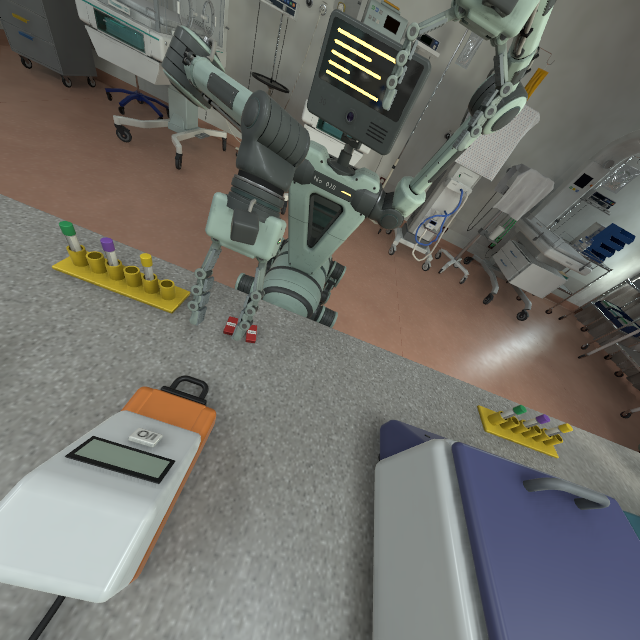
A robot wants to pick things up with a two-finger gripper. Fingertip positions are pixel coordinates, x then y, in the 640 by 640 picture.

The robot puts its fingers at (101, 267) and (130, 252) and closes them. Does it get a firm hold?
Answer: Yes

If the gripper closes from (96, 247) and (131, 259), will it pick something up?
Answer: Yes

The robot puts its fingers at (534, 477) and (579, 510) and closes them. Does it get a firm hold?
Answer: No

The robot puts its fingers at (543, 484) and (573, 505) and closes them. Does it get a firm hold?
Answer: No

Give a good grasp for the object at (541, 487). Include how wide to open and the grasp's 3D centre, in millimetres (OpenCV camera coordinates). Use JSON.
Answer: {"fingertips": [[546, 466], [569, 525]], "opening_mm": 52, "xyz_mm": [247, 181, 251]}

